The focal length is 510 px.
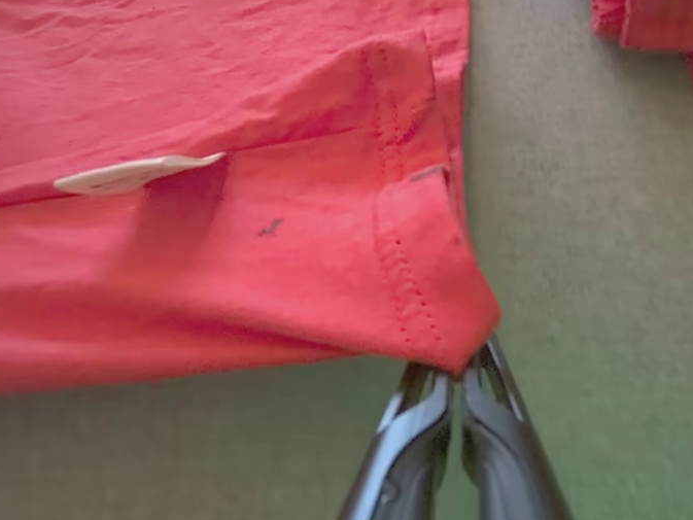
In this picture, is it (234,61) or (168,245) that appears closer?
(168,245)

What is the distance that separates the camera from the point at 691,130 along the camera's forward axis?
0.501 ft

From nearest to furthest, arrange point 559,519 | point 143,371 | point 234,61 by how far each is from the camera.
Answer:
point 559,519
point 143,371
point 234,61

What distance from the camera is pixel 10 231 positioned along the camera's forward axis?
186mm

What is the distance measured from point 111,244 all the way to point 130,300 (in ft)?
0.084

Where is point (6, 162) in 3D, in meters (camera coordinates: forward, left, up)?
(0.211, 0.122, 0.035)

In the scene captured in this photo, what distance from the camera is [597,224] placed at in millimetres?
146

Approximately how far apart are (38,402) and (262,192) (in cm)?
9.2

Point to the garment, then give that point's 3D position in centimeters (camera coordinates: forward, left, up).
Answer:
(99, 87), at (22.5, 9.6, 6.8)

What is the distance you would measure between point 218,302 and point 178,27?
5.75 inches

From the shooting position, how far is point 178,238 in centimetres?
16.9

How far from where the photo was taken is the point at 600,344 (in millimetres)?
131

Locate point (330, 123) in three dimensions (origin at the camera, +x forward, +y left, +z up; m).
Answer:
(0.180, 0.005, 0.046)

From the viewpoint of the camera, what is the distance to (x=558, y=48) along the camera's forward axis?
18.2 centimetres

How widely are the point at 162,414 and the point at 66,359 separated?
0.029 m

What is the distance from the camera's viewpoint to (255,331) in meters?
0.141

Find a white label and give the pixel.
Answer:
(134, 175)

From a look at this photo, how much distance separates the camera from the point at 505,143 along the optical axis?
0.548ft
